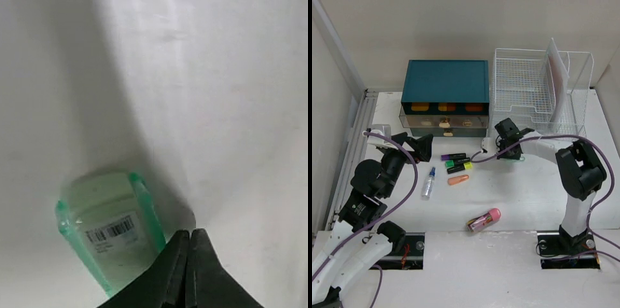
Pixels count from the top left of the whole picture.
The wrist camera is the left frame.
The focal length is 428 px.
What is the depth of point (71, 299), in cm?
15.4
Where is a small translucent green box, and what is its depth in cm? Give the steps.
Location: (110, 229)
Edge pixels: (75, 251), (150, 197)
Apparent span = sqrt((150 - 75)^2 + (251 - 197)^2) = 92 px
True span: about 2.6 cm
Depth = focal length * true span / apparent span = 428 * 2.6 / 92 = 12.1 cm
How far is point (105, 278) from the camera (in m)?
0.128
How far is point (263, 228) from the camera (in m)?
0.166
